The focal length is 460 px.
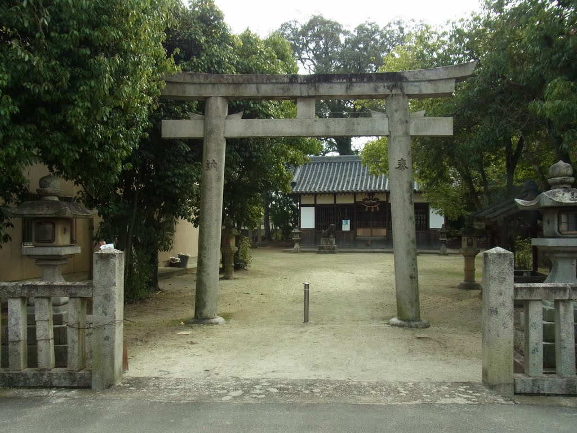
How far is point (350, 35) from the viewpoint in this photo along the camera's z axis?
36.0 meters

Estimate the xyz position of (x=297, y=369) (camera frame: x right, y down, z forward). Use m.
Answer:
(0.11, 1.87, 5.62)

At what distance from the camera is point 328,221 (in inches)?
1184

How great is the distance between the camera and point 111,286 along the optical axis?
15.4ft

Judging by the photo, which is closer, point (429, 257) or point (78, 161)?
point (78, 161)

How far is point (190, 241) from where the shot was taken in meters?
19.3

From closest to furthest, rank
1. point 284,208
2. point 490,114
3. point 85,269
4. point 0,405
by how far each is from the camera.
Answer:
point 0,405 → point 490,114 → point 85,269 → point 284,208

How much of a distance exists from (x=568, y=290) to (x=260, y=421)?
3.25 m

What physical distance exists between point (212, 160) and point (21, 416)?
495cm

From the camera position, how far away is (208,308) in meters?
8.08

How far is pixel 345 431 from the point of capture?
12.5ft

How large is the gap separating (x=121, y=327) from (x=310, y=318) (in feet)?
15.2

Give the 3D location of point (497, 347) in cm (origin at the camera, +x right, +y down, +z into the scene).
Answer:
(208, 130, 454)

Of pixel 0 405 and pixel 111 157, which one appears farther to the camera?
pixel 111 157

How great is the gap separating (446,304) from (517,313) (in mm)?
2994

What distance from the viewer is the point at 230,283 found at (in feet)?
45.7

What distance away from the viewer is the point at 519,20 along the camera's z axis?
8.23m

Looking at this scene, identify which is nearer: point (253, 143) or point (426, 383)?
point (426, 383)

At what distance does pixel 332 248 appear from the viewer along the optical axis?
27109 millimetres

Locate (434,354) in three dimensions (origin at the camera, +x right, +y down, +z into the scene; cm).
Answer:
(201, 190, 630)

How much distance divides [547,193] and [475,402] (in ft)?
9.07

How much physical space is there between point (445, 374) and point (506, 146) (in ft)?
23.5

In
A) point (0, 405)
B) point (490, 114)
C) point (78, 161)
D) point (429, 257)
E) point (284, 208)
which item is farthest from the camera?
point (284, 208)
